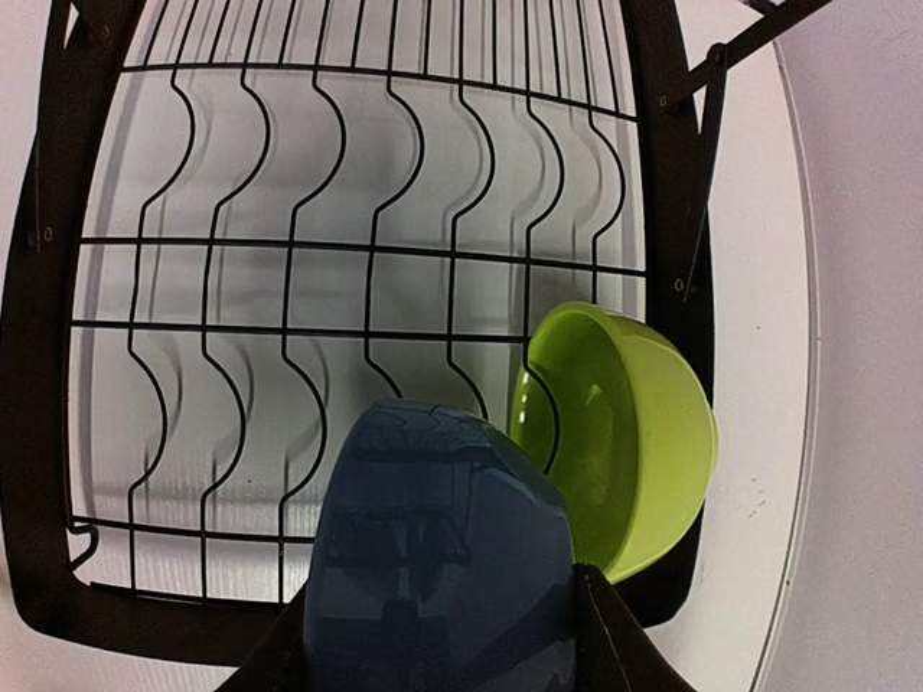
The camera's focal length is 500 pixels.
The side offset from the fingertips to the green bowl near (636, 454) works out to 5.5 cm to the right.
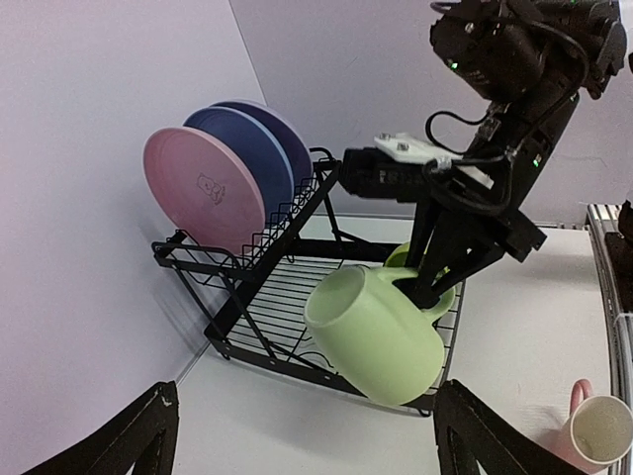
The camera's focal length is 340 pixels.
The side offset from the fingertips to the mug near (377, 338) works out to 4.7 cm to the right.
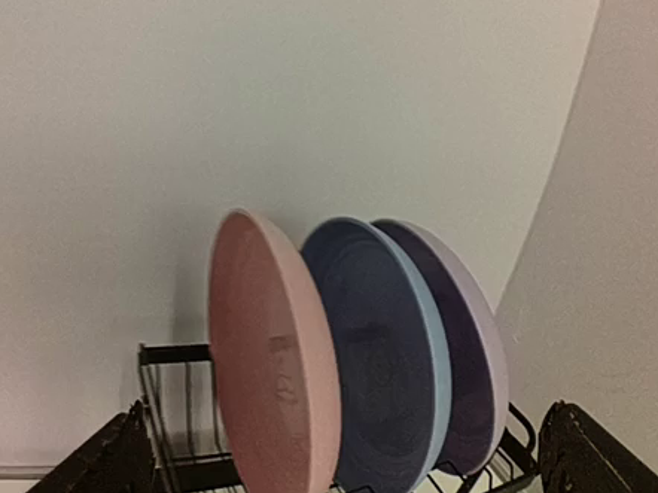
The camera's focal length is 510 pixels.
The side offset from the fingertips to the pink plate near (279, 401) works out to 4.0 cm to the left.
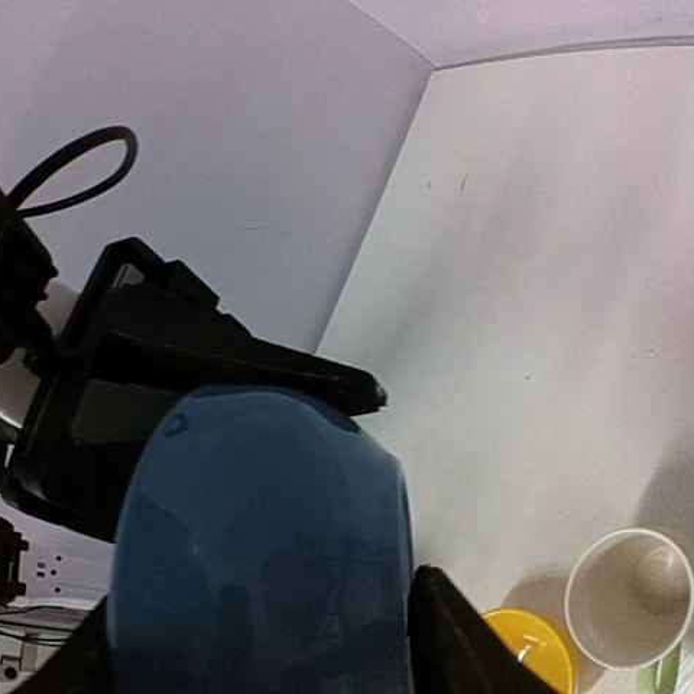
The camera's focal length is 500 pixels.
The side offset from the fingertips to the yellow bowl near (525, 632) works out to 18.6 cm to the right.
